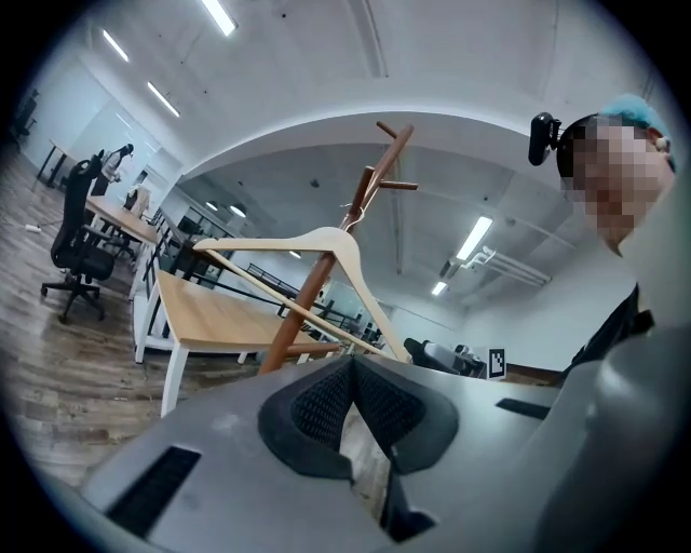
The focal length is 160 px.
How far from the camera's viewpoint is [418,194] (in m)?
2.520

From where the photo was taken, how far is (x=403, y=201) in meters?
2.841

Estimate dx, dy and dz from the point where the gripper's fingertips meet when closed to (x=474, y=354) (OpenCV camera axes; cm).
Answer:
(23.5, 9.9, 14.0)

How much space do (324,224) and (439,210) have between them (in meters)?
3.535

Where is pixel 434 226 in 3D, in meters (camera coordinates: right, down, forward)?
(1.731, -1.001, 2.987)

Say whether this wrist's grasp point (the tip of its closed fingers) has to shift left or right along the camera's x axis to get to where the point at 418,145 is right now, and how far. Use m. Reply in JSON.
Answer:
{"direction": "right", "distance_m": 0.399}

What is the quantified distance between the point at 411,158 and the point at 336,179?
1648mm

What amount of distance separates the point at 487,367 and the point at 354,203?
1.262 feet

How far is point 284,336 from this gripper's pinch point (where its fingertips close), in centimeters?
19.5

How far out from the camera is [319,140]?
101.8 cm

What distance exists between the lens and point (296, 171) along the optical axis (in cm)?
328.0

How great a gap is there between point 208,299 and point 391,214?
339.5 centimetres

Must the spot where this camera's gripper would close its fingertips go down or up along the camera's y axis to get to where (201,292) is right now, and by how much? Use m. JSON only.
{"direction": "down", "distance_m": 0.064}

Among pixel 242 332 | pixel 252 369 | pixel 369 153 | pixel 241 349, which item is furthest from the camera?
pixel 369 153

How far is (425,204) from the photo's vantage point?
8.612ft

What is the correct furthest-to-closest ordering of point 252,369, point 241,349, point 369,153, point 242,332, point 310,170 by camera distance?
1. point 310,170
2. point 369,153
3. point 252,369
4. point 242,332
5. point 241,349

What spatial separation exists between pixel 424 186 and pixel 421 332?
457.3cm

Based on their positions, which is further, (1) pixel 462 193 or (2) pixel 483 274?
(2) pixel 483 274

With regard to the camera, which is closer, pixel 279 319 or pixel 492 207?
pixel 279 319

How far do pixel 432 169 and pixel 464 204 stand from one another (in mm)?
799

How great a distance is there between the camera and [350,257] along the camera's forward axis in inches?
10.76

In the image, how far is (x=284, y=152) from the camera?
2828 millimetres

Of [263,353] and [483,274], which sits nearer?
[263,353]

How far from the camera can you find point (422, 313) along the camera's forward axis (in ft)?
17.301

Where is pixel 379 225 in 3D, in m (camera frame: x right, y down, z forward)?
(0.770, -1.262, 3.909)

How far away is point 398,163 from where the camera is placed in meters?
2.106

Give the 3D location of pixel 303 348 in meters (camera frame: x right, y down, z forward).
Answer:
(-0.077, 0.126, 0.264)
